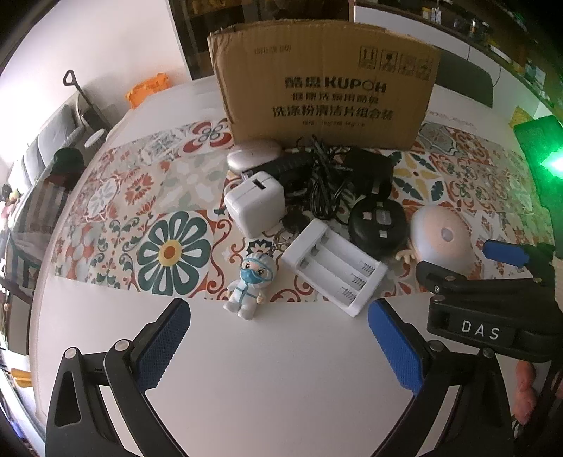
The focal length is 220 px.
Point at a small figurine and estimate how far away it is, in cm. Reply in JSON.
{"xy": [247, 291], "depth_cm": 15.2}
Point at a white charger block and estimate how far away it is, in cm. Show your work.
Position in the image: (255, 204)
Edge pixels: (234, 220), (283, 187)
Size in pixels = sqrt((283 - 234)^2 + (220 - 187)^2) = 59 px
Actual size ≈ 4.6 cm
Distance = focal length * actual size / size in pixels = 220 * 4.6 / 59 = 17.2 cm
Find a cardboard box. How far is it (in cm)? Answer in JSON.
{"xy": [339, 81], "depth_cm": 16.2}
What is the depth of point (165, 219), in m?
0.217
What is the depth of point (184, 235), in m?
0.203
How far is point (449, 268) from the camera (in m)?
0.137
